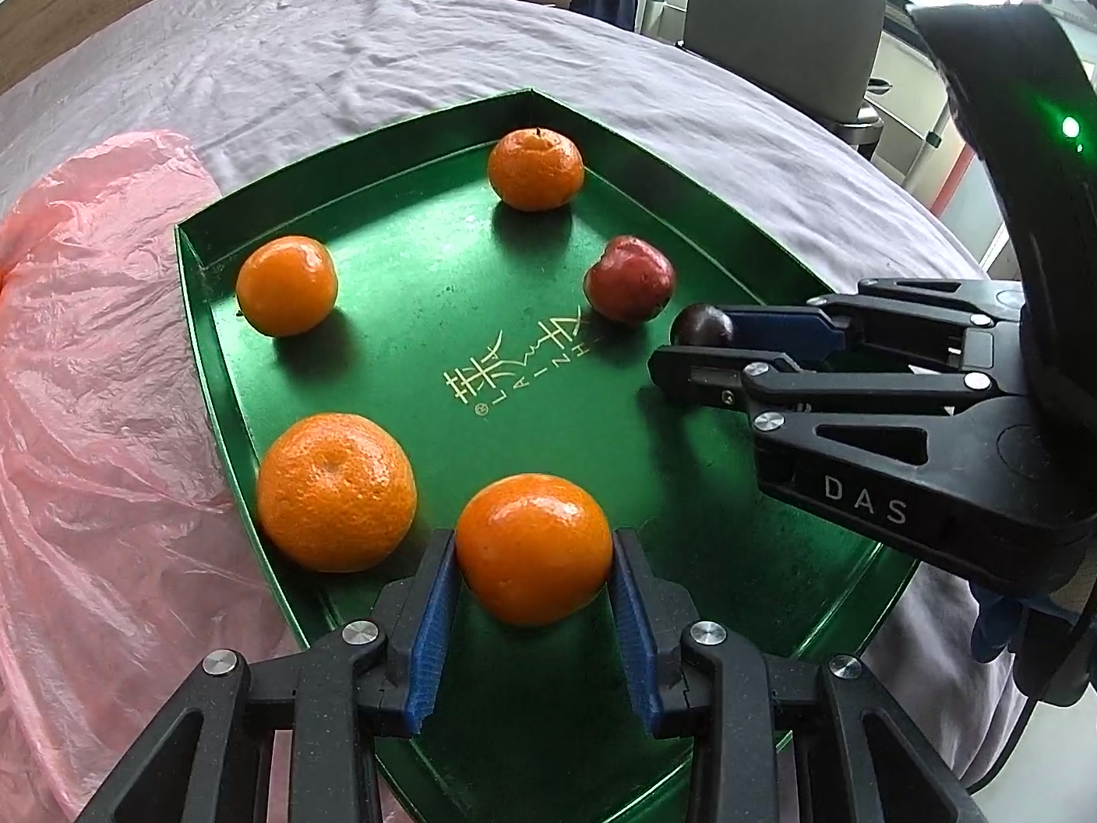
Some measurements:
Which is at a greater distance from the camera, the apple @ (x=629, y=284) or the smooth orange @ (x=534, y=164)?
smooth orange
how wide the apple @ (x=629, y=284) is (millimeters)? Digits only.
30
